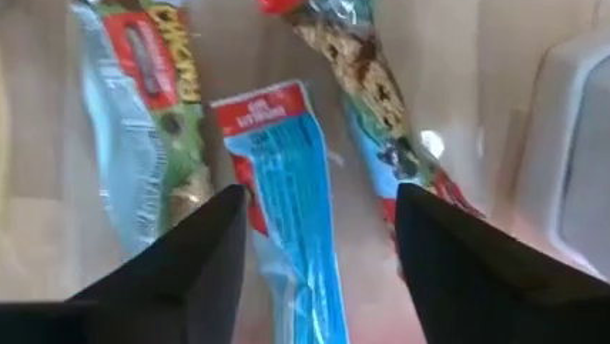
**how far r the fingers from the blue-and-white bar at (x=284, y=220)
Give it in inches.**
1.8

